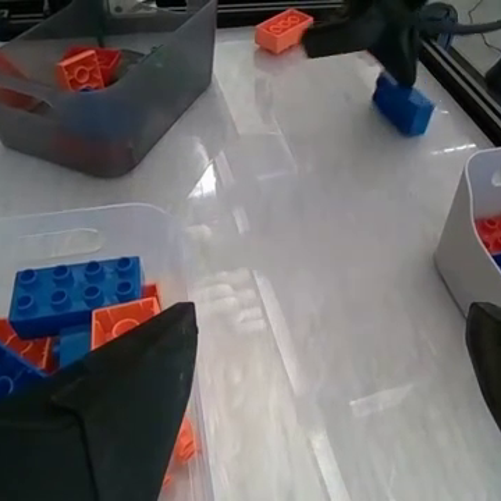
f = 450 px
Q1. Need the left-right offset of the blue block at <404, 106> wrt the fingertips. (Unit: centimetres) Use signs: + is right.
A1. 9.7

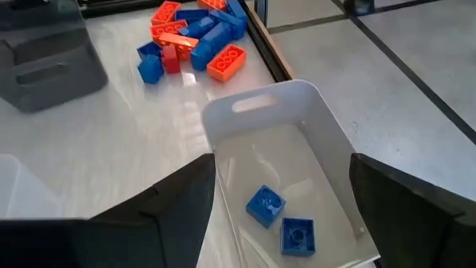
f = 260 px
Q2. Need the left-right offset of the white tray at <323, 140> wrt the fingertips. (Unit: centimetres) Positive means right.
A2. 6.9

